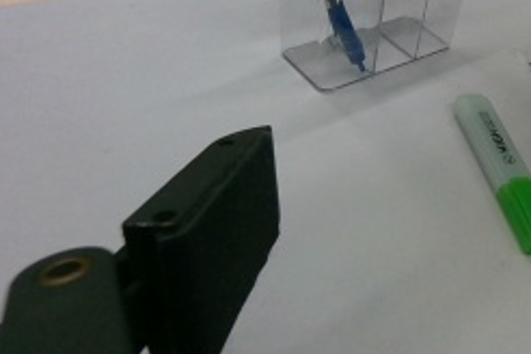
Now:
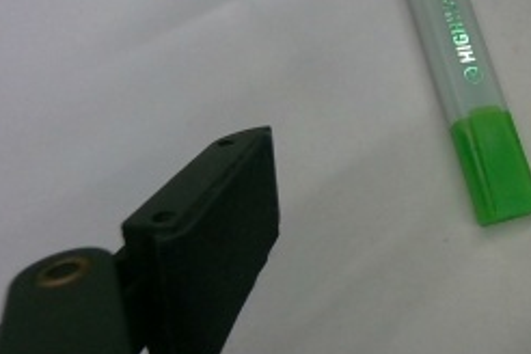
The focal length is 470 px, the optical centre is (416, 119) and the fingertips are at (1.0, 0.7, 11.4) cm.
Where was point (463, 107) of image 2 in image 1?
[504, 177]
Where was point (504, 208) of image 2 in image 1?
out of view
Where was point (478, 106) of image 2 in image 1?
[514, 176]
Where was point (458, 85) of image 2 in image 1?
[499, 165]
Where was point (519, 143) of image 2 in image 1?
out of view
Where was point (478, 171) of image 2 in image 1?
[519, 214]
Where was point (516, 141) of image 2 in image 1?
out of view
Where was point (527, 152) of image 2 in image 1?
out of view
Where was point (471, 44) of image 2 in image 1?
[505, 142]
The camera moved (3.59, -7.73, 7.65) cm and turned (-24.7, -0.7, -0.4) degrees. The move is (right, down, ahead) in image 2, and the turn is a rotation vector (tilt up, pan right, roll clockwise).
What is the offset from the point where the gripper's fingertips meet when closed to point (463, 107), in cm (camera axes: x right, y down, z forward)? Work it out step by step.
In image 1: (504, 177)
Lens distortion: small
Corrected for the turn = (504, 177) rotated by (24.7, 0.7, 0.4) degrees = (514, -30)
Shift in y = -30 - 107 = -137 px
Pixels from centre = -30 - 119 = -149 px
Depth = (focal length * move down - pixels from centre * move ahead) / shift = (470 * (-7.73) - (-149) * 7.65) / (-137) = (-3633.1 - (-1139.85)) / (-137) = -2493.25 / (-137) = 18.2 cm
Right of the camera = (x - centre x) * depth / focal length = (463 - 416) * 18.2 / 470 = 1.8 cm
Down from the camera = (y - centre y) * depth / focal length = (107 - 119) * 18.2 / 470 = -0.5 cm
Offset = (right, down, depth) - fingertips = (1.8, -0.5, 18.2) - (1.0, 0.7, 11.4) = (0.8, -1.2, 6.8) cm
Would closing now pinch that exact spot? no
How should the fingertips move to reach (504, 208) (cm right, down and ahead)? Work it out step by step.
In image 1: out of view, so can't triangulate
Depth ≈ 16.8 cm
Right of the camera = (x - centre x) * depth / focal length = (504 - 416) * 16.8 / 470 = 3.1 cm
Down from the camera = (y - centre y) * depth / focal length = (208 - 119) * 16.8 / 470 = 3.2 cm
Offset = (right, down, depth) - fingertips = (3.1, 3.2, 16.8) - (1.0, 0.7, 11.4) = (2.1, 2.5, 5.4) cm
Would closing now pinch that exact spot? no
